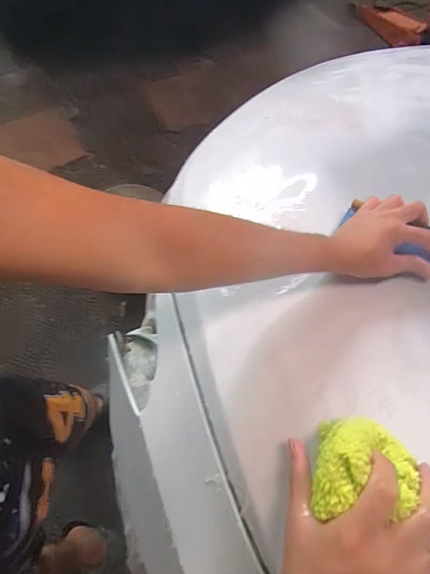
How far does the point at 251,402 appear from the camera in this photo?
0.454 meters

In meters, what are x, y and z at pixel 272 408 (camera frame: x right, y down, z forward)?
(0.066, 0.133, 0.441)

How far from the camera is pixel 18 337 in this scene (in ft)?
4.612

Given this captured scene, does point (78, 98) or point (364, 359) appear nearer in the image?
point (364, 359)

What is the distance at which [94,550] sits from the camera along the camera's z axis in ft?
3.615

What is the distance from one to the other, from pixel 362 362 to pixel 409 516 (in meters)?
0.166

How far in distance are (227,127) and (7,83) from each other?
170.0 centimetres

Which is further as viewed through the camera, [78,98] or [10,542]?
[78,98]

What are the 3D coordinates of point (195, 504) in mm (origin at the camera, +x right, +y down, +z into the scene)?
(-21, 268, 514)

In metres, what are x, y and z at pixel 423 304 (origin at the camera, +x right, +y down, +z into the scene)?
(0.257, 0.020, 0.460)

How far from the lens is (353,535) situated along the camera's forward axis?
1.000 ft

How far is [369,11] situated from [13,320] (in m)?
2.338

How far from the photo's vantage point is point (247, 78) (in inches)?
81.96

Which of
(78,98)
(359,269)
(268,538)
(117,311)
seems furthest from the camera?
(78,98)

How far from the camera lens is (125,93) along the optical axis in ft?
5.997

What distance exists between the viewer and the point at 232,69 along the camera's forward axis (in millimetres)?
2067

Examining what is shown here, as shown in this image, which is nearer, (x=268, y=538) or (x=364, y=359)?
(x=268, y=538)

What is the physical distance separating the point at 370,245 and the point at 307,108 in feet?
1.512

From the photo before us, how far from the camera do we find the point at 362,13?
6.468 ft

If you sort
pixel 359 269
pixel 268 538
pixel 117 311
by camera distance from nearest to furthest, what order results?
pixel 268 538 → pixel 359 269 → pixel 117 311

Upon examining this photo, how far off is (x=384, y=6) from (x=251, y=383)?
2.353 metres

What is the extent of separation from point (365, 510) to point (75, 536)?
3.463 feet

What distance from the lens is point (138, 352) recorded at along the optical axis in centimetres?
74.4
